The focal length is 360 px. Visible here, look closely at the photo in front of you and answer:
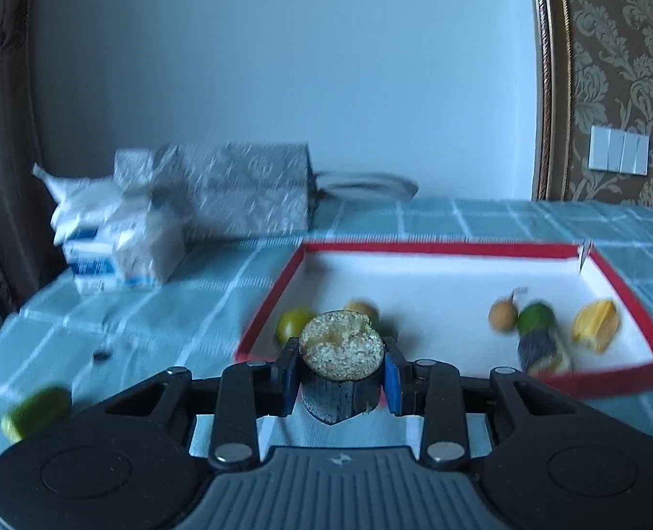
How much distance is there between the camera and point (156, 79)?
26.94 inches

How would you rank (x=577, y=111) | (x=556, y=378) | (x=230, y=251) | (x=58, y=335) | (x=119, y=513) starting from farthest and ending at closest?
1. (x=577, y=111)
2. (x=230, y=251)
3. (x=58, y=335)
4. (x=556, y=378)
5. (x=119, y=513)

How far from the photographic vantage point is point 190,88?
690 millimetres

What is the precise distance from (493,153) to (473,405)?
71.5 centimetres

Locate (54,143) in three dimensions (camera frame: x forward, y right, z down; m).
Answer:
(0.770, -0.775, -0.339)

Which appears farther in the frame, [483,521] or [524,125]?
[524,125]

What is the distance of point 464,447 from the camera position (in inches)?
2.36

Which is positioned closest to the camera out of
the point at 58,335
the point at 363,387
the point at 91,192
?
the point at 363,387

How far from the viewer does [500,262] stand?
13.73 inches

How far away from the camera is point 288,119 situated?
704mm

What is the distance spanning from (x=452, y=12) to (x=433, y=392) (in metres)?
0.743

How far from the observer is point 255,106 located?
0.698m

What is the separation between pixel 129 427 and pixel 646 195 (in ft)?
3.090

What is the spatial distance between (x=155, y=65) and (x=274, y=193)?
52.4 cm

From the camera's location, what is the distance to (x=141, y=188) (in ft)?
1.351

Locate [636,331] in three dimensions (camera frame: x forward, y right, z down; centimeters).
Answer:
(21.5, 25.6, 5.7)

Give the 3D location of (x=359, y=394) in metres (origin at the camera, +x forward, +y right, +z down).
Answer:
(0.126, 0.012, 0.047)

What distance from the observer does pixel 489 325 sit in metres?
0.280

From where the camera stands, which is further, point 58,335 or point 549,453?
point 58,335

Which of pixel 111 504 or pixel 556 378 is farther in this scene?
pixel 556 378

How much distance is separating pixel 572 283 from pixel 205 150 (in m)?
0.471

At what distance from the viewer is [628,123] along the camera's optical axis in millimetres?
517
